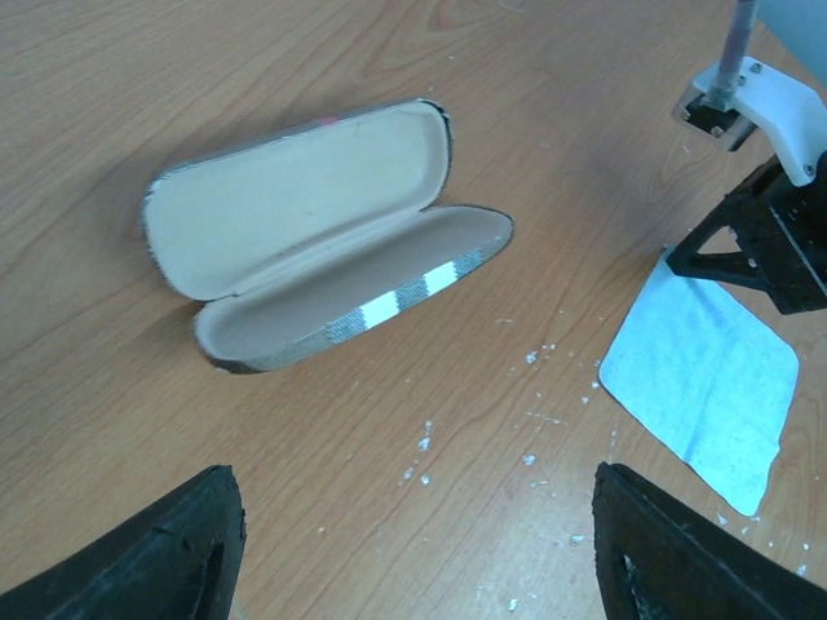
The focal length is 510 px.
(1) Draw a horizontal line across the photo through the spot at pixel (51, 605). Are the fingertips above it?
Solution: Yes
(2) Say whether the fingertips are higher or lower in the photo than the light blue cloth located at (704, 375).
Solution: Lower
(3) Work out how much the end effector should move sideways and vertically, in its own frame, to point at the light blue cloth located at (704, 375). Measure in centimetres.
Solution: Right: 19.0 cm, down: 10.4 cm
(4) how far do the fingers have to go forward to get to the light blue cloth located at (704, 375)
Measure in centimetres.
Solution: 21.1 cm
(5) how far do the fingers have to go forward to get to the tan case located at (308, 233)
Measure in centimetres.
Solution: 17.4 cm
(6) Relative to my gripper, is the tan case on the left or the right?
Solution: Left
